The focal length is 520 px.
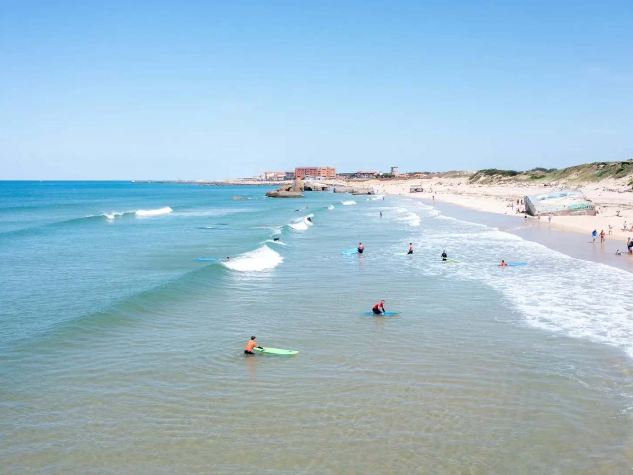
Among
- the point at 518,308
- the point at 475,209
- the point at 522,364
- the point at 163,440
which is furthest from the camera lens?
the point at 475,209

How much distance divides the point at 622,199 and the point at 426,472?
69.1 metres

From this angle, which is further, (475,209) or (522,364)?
(475,209)

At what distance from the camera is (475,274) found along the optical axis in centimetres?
2490

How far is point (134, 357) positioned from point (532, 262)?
2132 cm

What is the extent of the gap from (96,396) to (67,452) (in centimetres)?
237

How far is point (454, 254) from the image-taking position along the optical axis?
31596mm

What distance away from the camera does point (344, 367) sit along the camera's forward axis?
13.1m

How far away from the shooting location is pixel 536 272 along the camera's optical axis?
24977mm

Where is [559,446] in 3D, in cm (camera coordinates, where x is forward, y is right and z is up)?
(902, 434, -373)

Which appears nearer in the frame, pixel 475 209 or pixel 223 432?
pixel 223 432

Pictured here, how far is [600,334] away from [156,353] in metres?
12.8

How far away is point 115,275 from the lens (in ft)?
86.6

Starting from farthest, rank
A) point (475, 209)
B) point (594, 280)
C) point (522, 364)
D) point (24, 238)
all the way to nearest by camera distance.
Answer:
point (475, 209) > point (24, 238) > point (594, 280) > point (522, 364)

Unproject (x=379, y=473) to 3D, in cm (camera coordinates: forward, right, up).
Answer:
(854, 104, -389)

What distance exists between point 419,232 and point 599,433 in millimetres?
35275

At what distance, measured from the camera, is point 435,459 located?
8830mm

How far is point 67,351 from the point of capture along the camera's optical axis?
1514cm

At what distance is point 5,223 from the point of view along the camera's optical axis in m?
56.7

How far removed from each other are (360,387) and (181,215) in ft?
201

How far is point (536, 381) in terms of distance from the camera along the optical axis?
11.8m

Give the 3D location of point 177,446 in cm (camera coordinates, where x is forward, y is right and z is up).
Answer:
(971, -251, -380)
